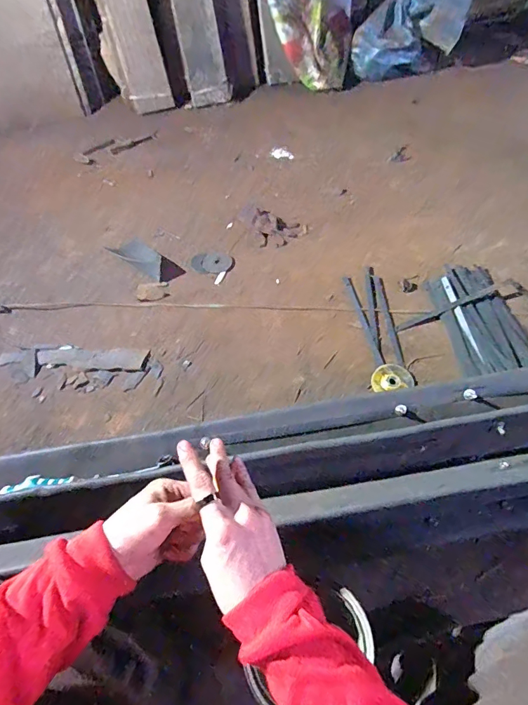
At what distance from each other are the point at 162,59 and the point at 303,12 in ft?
1.980

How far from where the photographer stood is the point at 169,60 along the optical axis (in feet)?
5.513

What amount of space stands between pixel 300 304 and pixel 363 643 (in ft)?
2.535

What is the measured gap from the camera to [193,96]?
68.49 inches

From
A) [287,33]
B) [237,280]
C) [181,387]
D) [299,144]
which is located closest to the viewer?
[181,387]

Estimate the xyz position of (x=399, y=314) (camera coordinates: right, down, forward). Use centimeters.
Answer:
(35.2, -9.8, 106.7)

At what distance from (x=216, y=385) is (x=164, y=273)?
15.91 inches

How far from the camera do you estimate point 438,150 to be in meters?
1.501

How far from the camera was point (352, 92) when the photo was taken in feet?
5.929

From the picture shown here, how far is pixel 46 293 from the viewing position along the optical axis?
1149mm

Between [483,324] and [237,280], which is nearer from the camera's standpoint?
[483,324]

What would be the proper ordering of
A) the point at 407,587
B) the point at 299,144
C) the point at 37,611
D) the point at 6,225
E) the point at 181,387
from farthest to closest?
the point at 299,144, the point at 6,225, the point at 181,387, the point at 407,587, the point at 37,611

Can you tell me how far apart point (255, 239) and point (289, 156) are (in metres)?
0.455

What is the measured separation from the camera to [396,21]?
168.6 centimetres

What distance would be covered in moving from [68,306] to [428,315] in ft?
3.171

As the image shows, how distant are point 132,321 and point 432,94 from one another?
5.217 feet

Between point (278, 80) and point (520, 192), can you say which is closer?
point (520, 192)

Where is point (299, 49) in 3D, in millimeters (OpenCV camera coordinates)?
(149, -1280, 1736)

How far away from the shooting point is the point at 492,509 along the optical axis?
0.587m

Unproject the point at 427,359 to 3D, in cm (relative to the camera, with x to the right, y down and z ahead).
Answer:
(39.2, 1.8, 98.6)

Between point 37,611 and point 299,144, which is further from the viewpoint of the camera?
point 299,144

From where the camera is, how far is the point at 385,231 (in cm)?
125.9

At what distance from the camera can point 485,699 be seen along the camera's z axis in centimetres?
34.1
